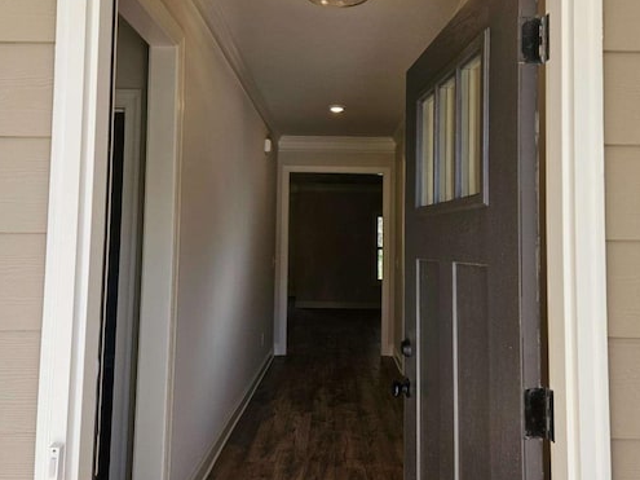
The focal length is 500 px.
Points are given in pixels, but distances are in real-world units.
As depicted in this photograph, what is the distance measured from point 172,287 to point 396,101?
2678mm

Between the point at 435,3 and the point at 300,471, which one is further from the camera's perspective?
the point at 300,471

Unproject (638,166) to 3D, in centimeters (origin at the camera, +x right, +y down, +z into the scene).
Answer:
(62, -14, 95)

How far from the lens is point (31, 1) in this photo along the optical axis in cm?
101

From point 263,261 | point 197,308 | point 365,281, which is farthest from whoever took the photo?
point 365,281

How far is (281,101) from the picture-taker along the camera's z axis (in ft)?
14.1

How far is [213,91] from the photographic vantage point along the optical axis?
287 centimetres

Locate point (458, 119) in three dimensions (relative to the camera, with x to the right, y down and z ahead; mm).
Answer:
(400, -348, 1420)

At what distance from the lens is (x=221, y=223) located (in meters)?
3.17

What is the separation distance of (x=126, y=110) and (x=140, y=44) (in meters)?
0.32

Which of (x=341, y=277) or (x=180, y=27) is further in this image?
(x=341, y=277)

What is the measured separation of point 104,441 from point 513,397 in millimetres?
2254

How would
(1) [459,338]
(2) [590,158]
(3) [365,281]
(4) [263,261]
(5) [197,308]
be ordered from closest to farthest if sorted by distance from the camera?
(2) [590,158], (1) [459,338], (5) [197,308], (4) [263,261], (3) [365,281]

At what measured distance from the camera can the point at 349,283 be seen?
10537 mm

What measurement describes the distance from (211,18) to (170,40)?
0.55 m

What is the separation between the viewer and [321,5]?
235 centimetres

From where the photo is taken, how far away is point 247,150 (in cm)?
399

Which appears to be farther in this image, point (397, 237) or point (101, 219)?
point (397, 237)

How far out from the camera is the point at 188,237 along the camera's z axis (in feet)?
8.02

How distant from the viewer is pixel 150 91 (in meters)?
2.20

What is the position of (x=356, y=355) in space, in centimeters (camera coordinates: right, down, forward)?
(44, 138, 612)

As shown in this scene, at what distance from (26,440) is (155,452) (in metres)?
1.30

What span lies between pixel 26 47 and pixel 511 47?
1016 mm
